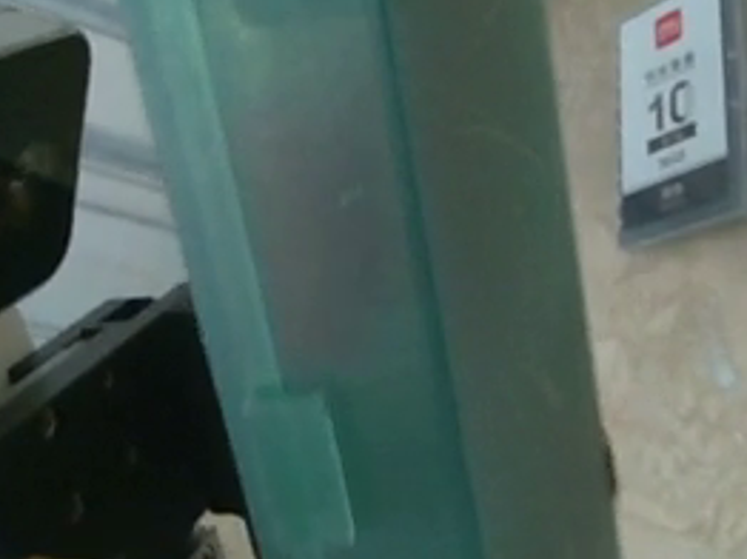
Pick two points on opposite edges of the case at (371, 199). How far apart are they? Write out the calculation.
Real size ≈ 4.6 cm
Endpoints: (182, 247), (564, 151)
Size in pixels = √((564 − 182)² + (247 − 151)²) = 394 px
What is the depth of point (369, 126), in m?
0.110
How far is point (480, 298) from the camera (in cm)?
12.3
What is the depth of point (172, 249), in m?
0.653
